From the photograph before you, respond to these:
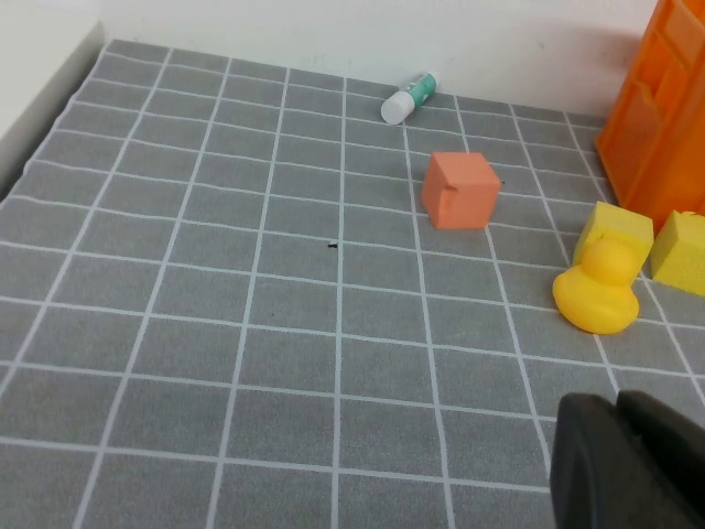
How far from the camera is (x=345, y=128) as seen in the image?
1.732 feet

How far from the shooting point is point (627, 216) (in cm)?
41.9

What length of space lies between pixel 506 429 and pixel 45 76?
0.408m

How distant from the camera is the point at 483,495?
298 mm

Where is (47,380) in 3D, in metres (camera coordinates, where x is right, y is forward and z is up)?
(-0.139, 0.309, -0.050)

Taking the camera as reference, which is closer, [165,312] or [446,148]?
[165,312]

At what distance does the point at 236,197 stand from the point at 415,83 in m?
0.214

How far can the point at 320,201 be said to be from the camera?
45.0cm

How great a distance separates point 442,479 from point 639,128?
1.045 ft

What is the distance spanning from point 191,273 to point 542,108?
381 millimetres

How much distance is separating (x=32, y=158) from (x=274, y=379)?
0.783 feet

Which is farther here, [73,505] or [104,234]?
[104,234]

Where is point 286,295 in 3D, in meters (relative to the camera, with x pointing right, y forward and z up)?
(-0.035, 0.375, -0.013)

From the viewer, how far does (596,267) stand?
38.5cm

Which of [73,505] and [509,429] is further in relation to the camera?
[509,429]

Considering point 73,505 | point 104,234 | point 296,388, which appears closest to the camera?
point 73,505

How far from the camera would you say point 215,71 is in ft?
1.861

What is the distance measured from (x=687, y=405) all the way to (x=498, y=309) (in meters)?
0.111

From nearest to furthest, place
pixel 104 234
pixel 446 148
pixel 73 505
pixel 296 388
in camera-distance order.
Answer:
1. pixel 73 505
2. pixel 296 388
3. pixel 104 234
4. pixel 446 148

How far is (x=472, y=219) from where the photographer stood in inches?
17.54

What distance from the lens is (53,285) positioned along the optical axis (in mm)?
354

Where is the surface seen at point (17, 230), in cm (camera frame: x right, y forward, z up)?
(-18.9, 38.3, 2.4)

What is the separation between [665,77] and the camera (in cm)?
45.4
